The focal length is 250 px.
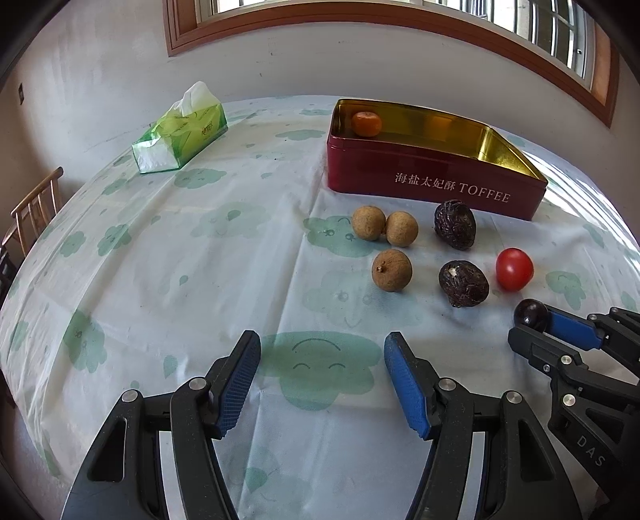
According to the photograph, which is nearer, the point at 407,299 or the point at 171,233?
the point at 407,299

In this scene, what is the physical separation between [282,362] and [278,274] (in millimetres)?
58

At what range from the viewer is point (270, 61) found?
1.635ft

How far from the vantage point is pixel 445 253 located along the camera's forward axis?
16.6 centimetres

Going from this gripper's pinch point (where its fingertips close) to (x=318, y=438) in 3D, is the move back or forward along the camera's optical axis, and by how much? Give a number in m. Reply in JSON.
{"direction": "back", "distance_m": 0.035}

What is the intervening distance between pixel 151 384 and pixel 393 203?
225 millimetres

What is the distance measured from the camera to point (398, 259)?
0.133 meters

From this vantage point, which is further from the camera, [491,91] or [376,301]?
[491,91]

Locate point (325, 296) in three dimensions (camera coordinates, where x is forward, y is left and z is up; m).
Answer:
(0.145, -0.002, -0.015)

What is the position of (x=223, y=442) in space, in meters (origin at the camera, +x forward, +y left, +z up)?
(0.091, 0.048, -0.084)

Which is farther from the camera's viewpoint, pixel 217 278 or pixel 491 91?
pixel 491 91

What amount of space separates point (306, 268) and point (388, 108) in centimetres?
28.1

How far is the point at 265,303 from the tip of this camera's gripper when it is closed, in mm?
38

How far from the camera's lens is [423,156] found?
17.3cm

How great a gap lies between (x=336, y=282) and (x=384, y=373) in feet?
0.204

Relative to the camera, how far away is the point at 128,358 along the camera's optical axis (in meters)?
0.115

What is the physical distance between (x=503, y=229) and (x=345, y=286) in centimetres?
16.8

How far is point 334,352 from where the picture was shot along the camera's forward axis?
124 millimetres

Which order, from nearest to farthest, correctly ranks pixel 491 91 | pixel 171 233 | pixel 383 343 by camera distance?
pixel 383 343
pixel 171 233
pixel 491 91

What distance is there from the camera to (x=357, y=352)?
0.123 meters

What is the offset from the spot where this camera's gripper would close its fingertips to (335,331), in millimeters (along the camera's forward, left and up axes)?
(0, -8, 2)

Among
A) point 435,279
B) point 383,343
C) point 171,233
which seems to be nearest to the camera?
point 383,343

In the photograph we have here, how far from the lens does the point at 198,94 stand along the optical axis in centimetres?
25.4

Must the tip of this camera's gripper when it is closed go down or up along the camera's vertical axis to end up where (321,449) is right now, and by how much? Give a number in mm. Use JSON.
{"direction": "down", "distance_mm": 48}

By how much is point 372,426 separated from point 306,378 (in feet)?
0.135

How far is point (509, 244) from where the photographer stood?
172 millimetres

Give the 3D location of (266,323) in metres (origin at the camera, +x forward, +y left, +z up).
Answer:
(0.134, 0.031, -0.030)
